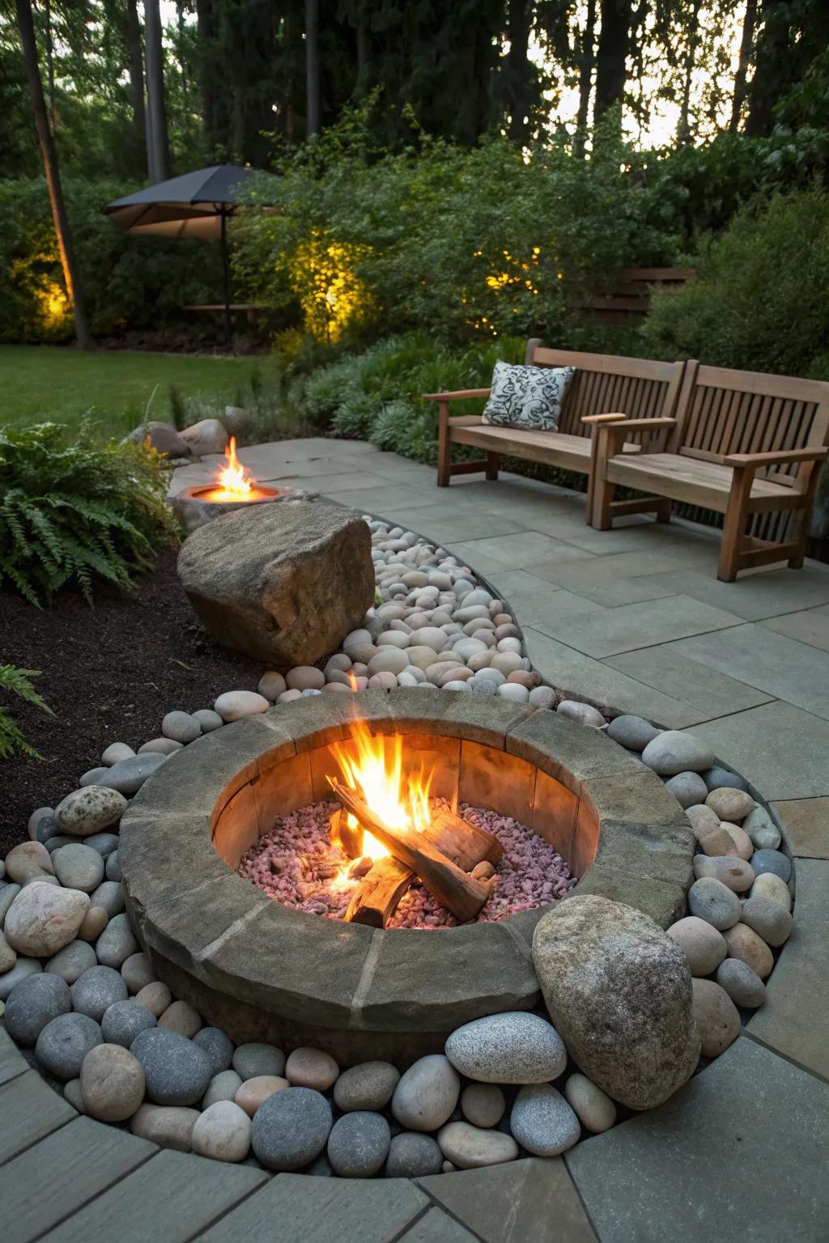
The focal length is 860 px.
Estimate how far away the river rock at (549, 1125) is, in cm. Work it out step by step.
Edge pixels: (545, 1084), (545, 1157)
Real size ≈ 12.9 cm
Apparent size = 1157 − 1084 = 73 px
Distance from the camera = focal length × real size ÷ apparent size = 860 × 12.9 ÷ 73 = 152.0 cm
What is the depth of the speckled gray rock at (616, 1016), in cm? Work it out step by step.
Edge pixels: (569, 897), (672, 1096)
Real size ≈ 40.3 cm
Apparent size = √((672 − 569)² + (1096 − 897)²) = 224 px
Distance from the camera = focal length × real size ÷ apparent size = 860 × 40.3 ÷ 224 = 154.7 cm
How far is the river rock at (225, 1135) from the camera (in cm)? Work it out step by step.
Edge pixels: (224, 1100), (224, 1162)
Real size ≈ 11.0 cm
Apparent size = 1162 − 1100 = 62 px
Distance from the camera = focal length × real size ÷ apparent size = 860 × 11.0 ÷ 62 = 152.6 cm
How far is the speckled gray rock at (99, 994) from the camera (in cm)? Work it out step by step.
Edge pixels: (75, 1011), (119, 973)
Real size ≈ 12.6 cm
Apparent size = √((119 − 75)² + (1011 − 973)²) = 58 px
Distance from the camera = focal length × real size ÷ apparent size = 860 × 12.6 ÷ 58 = 186.8 cm
